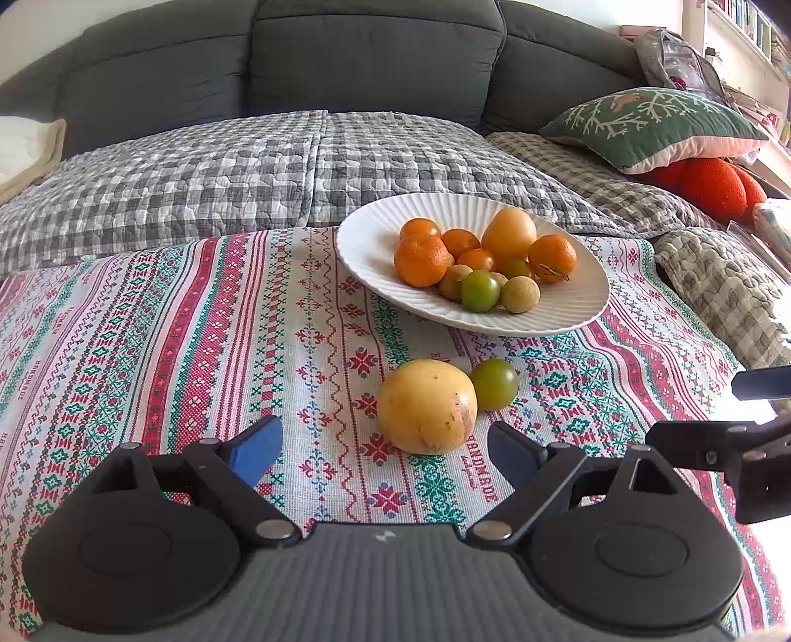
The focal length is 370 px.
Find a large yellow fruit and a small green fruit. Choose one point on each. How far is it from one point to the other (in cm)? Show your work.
Large yellow fruit: pixel (427, 405), depth: about 16.2 cm
Small green fruit: pixel (494, 384), depth: about 18.6 cm
Offset in the image plane: about 3.9 cm
Depth offset = 18.6 - 16.2 = 2.4 cm
Distance = sqrt(offset in the image plane^2 + depth offset^2) = sqrt(3.9^2 + 2.4^2) = 4.6 cm
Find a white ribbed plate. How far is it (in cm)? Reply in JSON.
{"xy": [366, 237], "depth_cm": 27.8}
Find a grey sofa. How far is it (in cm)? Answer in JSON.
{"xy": [371, 59], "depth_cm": 63.4}
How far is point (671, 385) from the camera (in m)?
0.210
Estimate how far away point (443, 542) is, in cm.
5.8
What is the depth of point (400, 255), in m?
0.241
